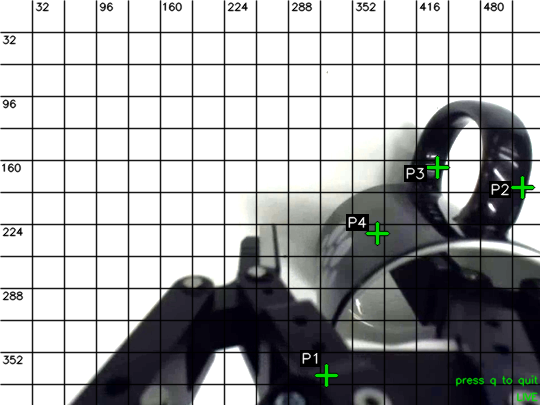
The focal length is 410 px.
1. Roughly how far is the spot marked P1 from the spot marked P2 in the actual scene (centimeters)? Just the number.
12
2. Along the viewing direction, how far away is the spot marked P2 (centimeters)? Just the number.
15
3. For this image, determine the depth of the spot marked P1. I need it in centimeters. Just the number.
8
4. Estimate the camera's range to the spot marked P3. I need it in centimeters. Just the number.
20
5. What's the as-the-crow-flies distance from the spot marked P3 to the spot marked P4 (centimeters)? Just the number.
6
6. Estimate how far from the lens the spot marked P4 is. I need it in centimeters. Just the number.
16
